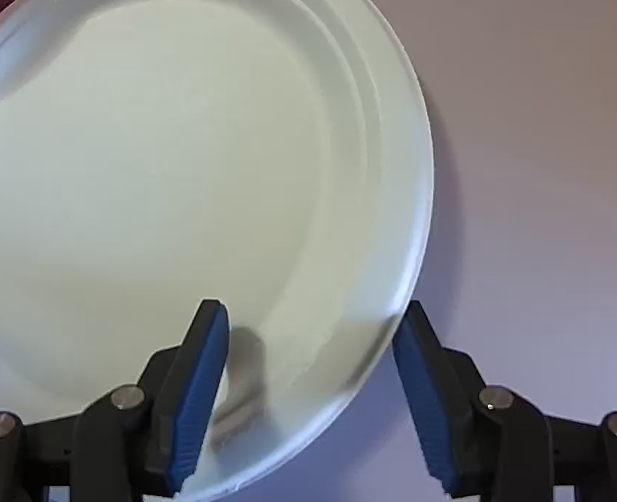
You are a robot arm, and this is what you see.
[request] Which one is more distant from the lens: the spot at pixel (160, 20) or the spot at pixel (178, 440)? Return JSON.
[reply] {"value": "spot at pixel (160, 20)"}
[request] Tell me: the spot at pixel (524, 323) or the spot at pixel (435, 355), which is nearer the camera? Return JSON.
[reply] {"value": "spot at pixel (435, 355)"}
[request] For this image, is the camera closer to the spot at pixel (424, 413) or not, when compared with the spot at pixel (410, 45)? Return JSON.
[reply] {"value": true}
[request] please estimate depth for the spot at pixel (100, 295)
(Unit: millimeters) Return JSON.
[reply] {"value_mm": 142}
